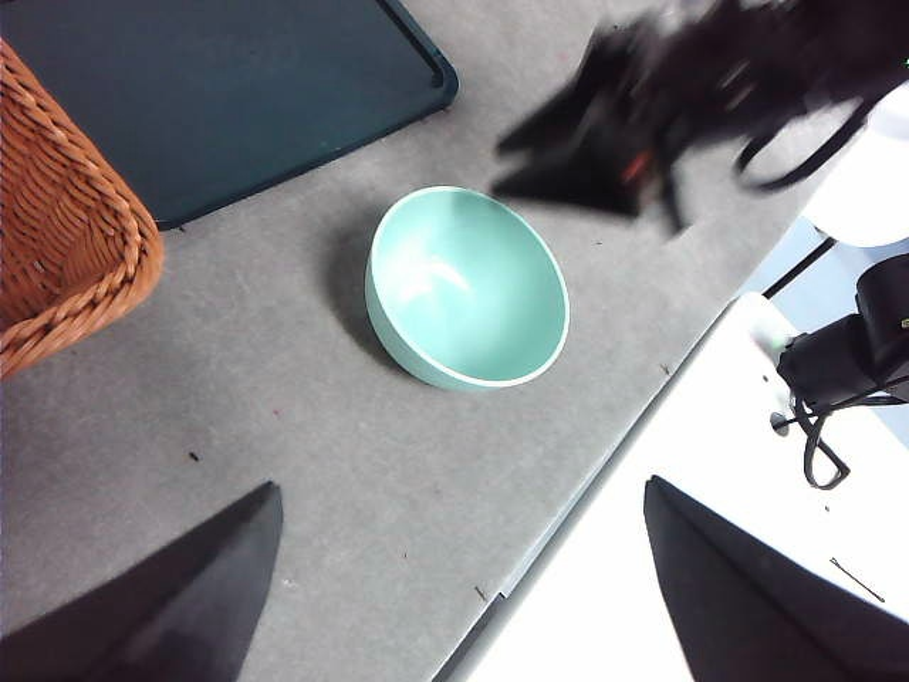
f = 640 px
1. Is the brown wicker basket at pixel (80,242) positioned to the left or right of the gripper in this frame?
left
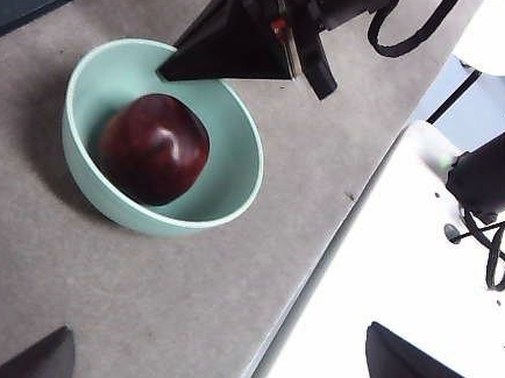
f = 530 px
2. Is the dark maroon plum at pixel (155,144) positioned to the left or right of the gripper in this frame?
left
